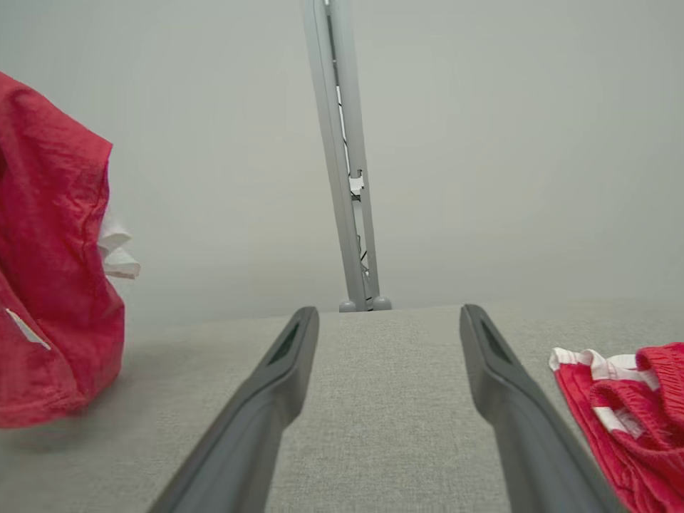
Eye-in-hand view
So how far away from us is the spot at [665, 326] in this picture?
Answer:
321 mm.
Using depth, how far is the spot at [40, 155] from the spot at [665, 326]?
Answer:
556 mm.
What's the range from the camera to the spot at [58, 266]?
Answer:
263 mm.
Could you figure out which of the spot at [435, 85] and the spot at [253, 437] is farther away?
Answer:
The spot at [435, 85].
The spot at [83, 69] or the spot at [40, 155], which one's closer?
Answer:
The spot at [40, 155].
